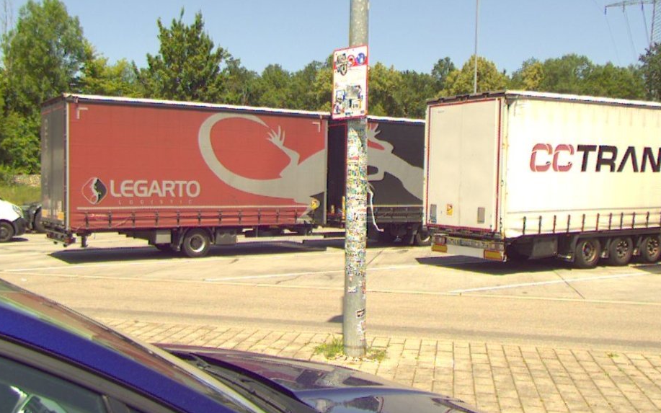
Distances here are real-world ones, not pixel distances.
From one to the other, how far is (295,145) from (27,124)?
25.2 metres

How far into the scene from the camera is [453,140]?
1734cm

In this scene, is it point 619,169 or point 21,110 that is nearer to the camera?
point 619,169

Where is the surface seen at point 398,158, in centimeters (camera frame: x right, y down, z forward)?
(212, -147, 2295)

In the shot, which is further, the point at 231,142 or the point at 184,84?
the point at 184,84

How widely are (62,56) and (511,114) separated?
103ft

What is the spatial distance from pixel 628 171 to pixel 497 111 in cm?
497

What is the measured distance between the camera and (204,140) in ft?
62.0

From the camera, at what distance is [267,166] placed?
66.1 feet

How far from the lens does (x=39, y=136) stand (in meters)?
18.6

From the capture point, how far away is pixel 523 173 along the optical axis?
16.8m

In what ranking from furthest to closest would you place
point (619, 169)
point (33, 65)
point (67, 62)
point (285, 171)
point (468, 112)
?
point (33, 65), point (67, 62), point (285, 171), point (619, 169), point (468, 112)

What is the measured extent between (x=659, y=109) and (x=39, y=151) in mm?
15450

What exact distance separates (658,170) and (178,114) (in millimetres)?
11603

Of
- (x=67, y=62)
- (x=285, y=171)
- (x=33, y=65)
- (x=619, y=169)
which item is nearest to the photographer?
(x=619, y=169)

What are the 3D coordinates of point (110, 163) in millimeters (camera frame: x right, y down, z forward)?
(-5559, -1043, 17435)

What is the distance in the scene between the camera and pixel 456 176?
17268mm

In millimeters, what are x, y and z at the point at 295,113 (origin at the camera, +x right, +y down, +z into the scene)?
(-1058, -2571, 20561)

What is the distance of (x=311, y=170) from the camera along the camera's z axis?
824 inches

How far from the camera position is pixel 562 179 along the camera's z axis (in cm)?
1750

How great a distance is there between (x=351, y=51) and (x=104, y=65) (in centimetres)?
3885

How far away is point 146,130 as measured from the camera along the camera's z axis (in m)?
18.0

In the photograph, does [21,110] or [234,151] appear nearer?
[234,151]
